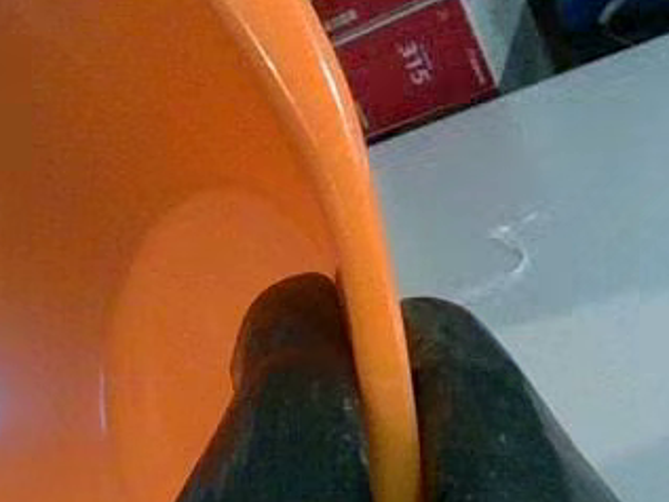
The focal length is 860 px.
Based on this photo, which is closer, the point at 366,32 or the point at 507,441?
the point at 507,441

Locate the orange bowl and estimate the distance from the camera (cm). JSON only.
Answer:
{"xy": [51, 401], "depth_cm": 19.6}

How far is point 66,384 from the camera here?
19.4cm

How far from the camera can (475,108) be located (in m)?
0.759

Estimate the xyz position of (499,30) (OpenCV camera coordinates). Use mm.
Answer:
(165, -221, 867)

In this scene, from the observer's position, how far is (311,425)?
6.5cm

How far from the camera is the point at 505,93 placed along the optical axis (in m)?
0.825

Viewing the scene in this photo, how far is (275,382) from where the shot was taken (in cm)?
6.9

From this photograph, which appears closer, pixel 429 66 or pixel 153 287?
pixel 153 287

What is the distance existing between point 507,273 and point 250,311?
1.331 ft

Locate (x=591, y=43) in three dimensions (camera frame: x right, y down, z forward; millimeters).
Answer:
(250, -202, 842)

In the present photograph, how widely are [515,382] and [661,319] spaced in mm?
333

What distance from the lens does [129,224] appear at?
0.169 meters

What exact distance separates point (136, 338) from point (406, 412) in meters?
0.122

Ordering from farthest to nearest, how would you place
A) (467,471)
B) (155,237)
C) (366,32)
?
(366,32), (155,237), (467,471)

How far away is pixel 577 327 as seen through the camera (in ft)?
1.313

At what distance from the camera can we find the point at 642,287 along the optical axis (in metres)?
0.405
